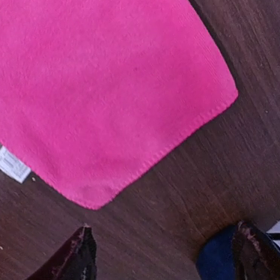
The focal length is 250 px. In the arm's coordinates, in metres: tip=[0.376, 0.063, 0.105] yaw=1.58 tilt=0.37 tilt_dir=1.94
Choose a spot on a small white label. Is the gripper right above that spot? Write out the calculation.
Small white label: pixel (11, 163)
Going straight down, the gripper lands at: (121, 153)
Gap right in the image ~ -0.075 m
Gap up in the image ~ 0.002 m
Image right, in the arm's axes = (cos(yaw), sin(yaw)) = (cos(1.58), sin(1.58)) = (-0.009, 1.000)
Image up, in the arm's axes = (-sin(yaw), cos(yaw)) = (-1.000, -0.009)
Move = gap right * image right + gap up * image up = -0.075 * (-0.009, 1.000) + 0.002 * (-1.000, -0.009) = (-0.001, -0.075) m
Target = tip + move = (0.376, 0.063) + (-0.001, -0.075) = (0.375, -0.012) m
Length of the move = sqrt((-0.001)**2 + (-0.075)**2) = 0.075 m
Lined up (within 0.02 m)? 0.075 >= 0.02, so no
